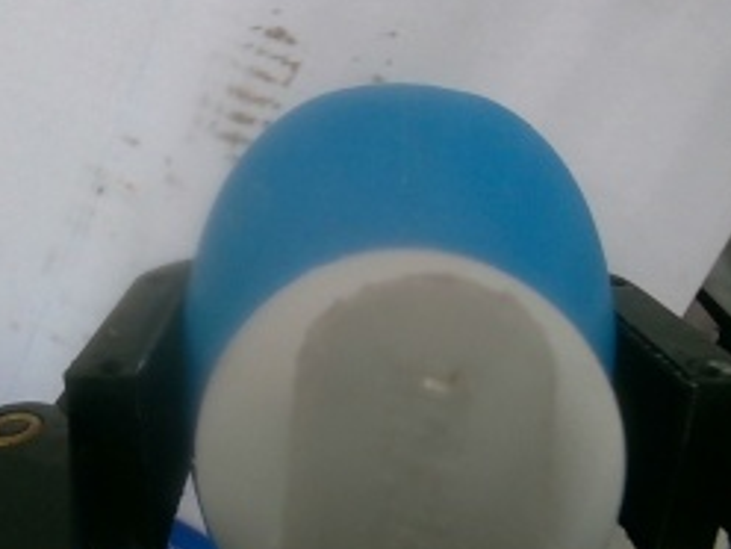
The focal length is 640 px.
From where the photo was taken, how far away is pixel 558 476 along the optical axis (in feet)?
0.215

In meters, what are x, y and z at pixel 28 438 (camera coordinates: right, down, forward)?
(-0.037, 0.018, 0.067)

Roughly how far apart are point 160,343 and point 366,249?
31 mm

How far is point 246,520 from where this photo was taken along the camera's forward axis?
65mm

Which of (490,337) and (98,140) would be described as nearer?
(490,337)

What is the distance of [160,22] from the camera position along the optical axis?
0.322 metres

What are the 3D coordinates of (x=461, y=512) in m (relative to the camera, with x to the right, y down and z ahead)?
(0.009, 0.024, 0.065)

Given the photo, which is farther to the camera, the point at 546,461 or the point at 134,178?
the point at 134,178

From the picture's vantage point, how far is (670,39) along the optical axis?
30.8cm

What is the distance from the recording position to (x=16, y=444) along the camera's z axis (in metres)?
0.066

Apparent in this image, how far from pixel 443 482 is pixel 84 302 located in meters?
0.319

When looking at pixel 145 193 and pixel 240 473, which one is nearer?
pixel 240 473

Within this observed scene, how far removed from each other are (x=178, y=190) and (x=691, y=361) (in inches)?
11.42

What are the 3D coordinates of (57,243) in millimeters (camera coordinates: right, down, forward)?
(-169, -17, 337)

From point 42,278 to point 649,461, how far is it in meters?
0.334

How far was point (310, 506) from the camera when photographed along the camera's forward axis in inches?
2.52

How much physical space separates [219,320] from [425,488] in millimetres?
31

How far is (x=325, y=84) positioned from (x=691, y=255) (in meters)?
0.194

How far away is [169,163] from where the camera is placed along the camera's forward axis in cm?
32.8

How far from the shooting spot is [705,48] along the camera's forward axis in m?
0.308

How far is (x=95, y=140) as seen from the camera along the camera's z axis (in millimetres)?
330
